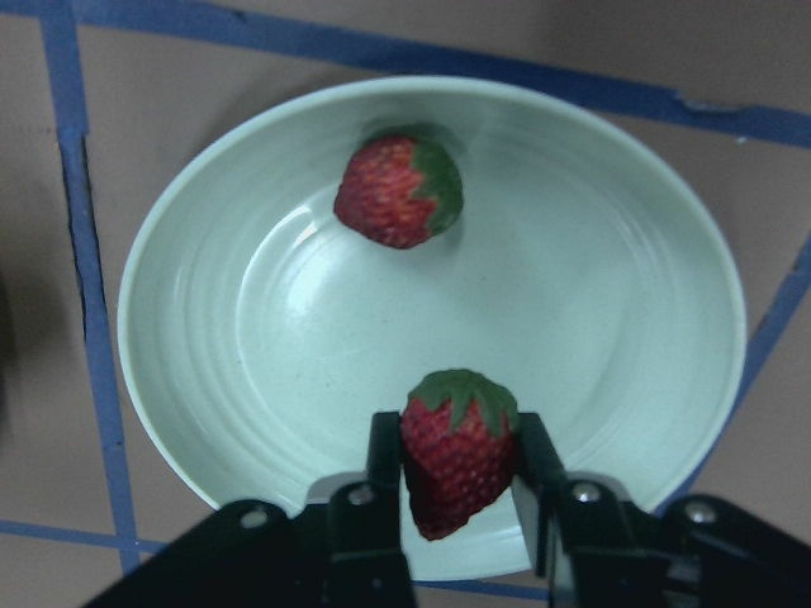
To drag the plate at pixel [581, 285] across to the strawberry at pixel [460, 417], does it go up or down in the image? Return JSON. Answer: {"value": "down"}
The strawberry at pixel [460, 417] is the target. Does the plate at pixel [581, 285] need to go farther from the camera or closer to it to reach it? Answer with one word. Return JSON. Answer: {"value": "closer"}
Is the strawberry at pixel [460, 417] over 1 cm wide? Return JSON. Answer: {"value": true}
